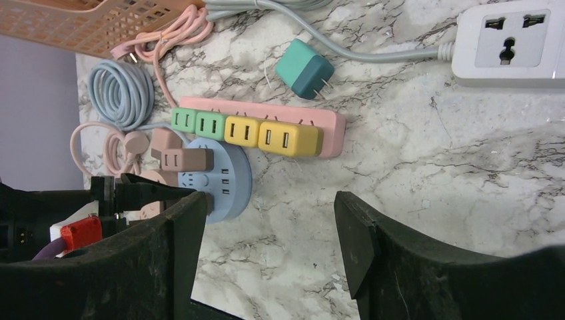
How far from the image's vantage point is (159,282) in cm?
9.1

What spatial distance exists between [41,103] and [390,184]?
0.733 meters

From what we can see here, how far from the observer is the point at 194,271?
0.128 metres

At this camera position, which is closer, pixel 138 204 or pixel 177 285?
pixel 177 285

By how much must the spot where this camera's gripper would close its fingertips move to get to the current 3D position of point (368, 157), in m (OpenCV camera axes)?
(0.085, -0.022, 0.120)

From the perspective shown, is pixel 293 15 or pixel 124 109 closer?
pixel 293 15

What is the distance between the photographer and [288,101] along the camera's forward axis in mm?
316

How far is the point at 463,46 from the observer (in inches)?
7.75

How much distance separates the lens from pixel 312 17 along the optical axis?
0.294 m

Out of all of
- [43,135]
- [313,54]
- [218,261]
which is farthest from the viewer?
[43,135]

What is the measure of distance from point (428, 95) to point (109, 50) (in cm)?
52.6

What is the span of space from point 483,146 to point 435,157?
0.112 ft

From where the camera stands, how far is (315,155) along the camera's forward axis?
0.259 metres

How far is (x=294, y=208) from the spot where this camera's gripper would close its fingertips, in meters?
0.174

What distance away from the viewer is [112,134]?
511mm

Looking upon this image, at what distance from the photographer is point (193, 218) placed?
0.416 feet

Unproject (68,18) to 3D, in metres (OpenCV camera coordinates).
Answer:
(-0.299, -0.199, 0.396)

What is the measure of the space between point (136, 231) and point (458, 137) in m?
0.232

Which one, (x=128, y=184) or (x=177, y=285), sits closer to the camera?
(x=177, y=285)

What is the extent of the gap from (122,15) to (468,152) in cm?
45.7

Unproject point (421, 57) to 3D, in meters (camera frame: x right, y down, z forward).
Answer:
(0.112, -0.086, 0.235)

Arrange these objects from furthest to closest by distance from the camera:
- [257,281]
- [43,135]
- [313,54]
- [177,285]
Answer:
[43,135], [257,281], [313,54], [177,285]

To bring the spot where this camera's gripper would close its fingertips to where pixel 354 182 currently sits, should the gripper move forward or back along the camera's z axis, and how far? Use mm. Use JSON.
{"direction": "forward", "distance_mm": 129}

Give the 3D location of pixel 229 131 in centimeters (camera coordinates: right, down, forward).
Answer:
(-5.1, -2.9, 26.9)

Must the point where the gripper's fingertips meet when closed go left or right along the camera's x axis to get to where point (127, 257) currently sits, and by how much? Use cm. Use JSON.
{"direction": "left", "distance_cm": 3.3}

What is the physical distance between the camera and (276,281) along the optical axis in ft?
1.110

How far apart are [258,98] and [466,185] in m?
0.229
